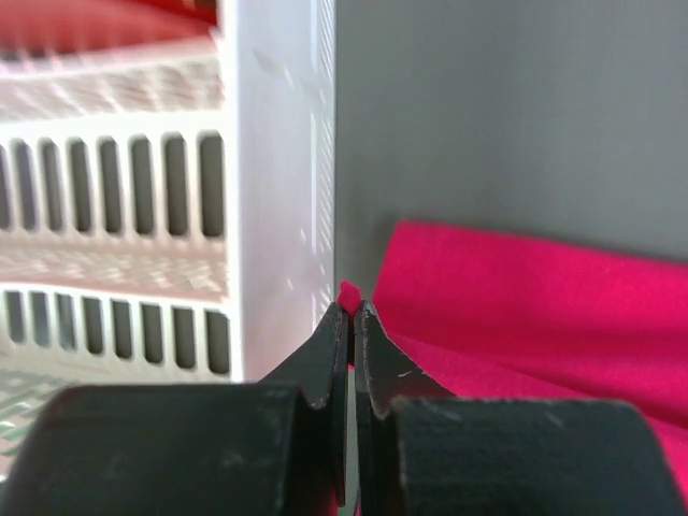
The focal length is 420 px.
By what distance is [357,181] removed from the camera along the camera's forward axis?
20.8 centimetres

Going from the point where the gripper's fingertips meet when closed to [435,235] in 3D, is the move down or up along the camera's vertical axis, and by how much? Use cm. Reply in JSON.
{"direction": "up", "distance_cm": 3.0}

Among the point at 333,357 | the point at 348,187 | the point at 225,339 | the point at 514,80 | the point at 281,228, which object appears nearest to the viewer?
the point at 333,357

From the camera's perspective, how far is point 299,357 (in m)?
0.093

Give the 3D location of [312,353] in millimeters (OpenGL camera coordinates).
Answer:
(-9, -22, -96)

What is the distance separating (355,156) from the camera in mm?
206

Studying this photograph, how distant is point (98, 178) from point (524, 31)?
242 millimetres

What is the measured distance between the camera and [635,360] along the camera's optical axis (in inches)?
6.79

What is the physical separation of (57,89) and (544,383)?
0.793ft

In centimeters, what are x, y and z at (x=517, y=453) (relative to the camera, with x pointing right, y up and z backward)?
(1.2, -1.4, -3.1)

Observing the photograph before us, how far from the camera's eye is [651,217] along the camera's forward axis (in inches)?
6.81

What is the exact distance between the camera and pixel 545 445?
0.102 ft

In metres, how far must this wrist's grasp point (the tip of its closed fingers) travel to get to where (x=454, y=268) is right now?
0.066

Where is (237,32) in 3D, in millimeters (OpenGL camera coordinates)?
(-33, 67, -123)

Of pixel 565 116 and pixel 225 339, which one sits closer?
pixel 565 116

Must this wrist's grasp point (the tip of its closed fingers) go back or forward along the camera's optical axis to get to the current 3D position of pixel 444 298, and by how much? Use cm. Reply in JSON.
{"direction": "forward", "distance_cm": 4.6}

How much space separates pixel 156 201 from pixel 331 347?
0.605 feet

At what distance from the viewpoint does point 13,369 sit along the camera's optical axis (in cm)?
28.5

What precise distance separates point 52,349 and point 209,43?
0.259m

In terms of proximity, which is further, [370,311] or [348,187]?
[348,187]

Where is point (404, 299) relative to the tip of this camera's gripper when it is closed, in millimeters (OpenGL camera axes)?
(25, 0, -52)

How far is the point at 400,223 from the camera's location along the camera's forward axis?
20.4 cm

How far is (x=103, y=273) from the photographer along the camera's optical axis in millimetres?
189

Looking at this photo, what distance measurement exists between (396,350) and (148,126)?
0.680ft

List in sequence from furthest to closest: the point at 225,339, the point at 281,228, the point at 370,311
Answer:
the point at 225,339 → the point at 281,228 → the point at 370,311

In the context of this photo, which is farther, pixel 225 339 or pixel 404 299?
pixel 225 339

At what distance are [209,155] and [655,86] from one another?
209mm
